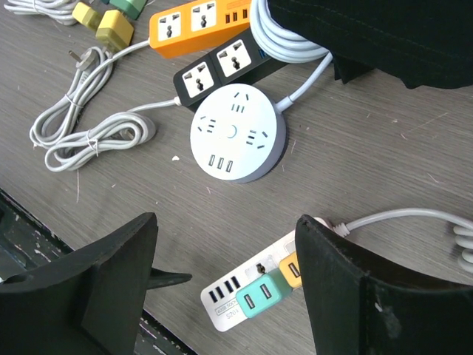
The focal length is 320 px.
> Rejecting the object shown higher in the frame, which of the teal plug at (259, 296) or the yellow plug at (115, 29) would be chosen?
the teal plug
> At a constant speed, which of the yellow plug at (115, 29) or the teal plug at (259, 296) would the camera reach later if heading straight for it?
the yellow plug
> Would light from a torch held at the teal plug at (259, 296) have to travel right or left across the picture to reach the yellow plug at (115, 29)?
left
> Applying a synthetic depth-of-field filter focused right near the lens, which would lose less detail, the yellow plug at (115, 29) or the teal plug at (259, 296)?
the teal plug
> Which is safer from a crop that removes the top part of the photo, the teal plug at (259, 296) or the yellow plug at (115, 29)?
the teal plug
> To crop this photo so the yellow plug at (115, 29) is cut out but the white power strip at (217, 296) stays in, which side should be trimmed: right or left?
left
